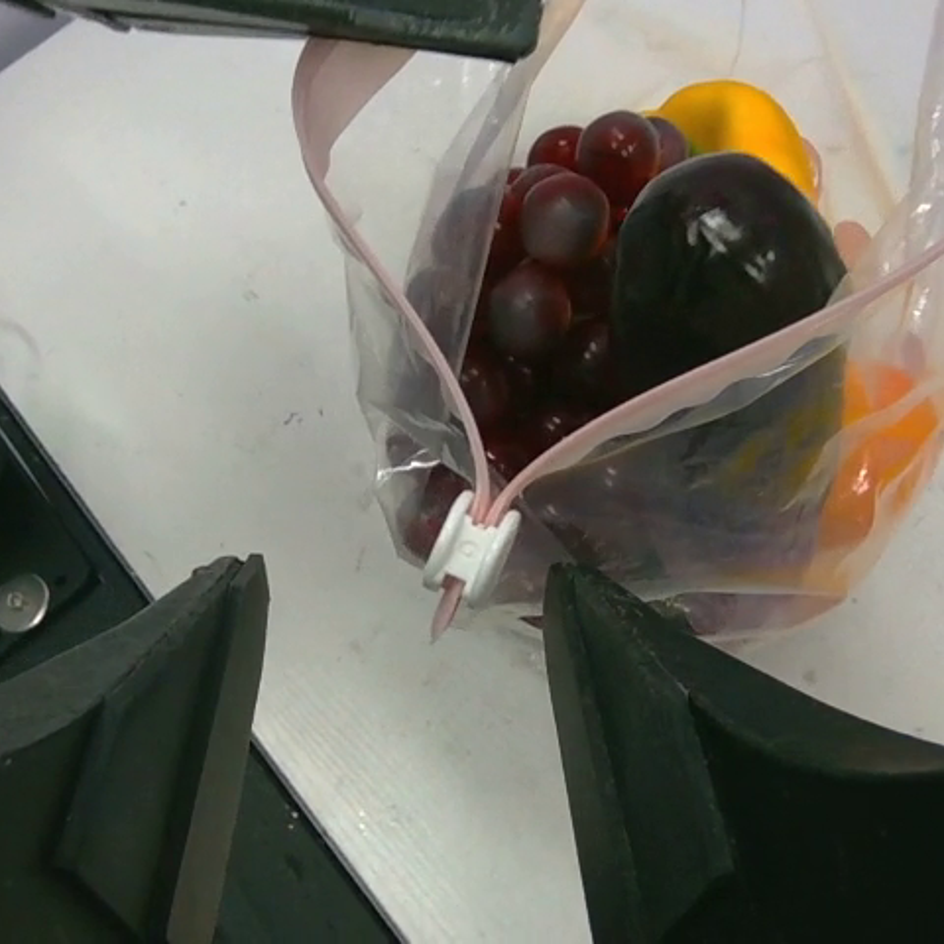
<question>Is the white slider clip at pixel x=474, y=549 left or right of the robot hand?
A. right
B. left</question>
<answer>A. right</answer>
